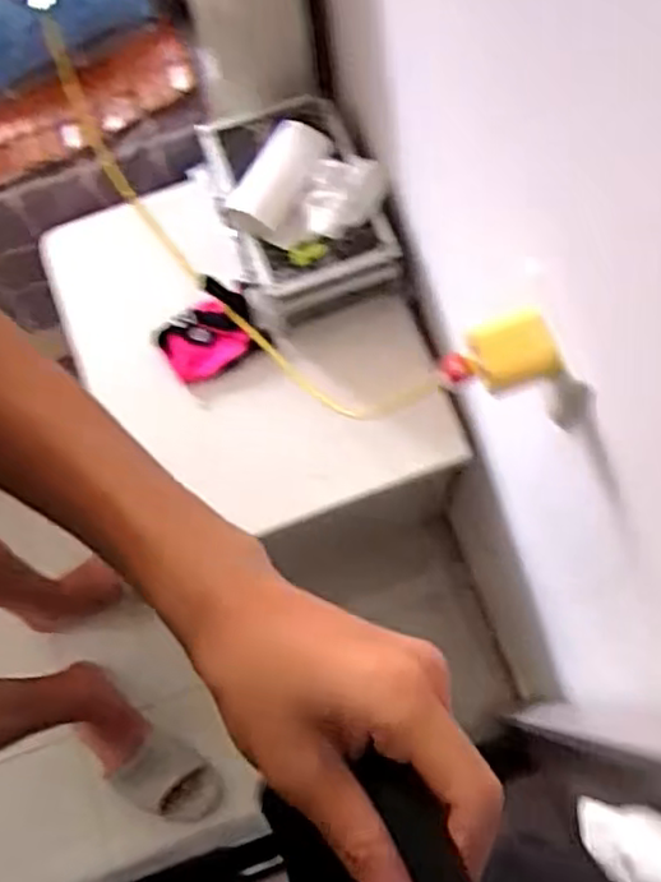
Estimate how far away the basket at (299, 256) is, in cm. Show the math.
Edge pixels: (273, 106), (337, 306)
Real span ≈ 22.7 cm
Span in the image = sqrt((337 - 273)^2 + (306 - 106)^2) = 210 px
Focal length ≈ 830 px
Distance from the camera = focal length * real span / span in the image = 830 * 22.7 / 210 = 89.7 cm
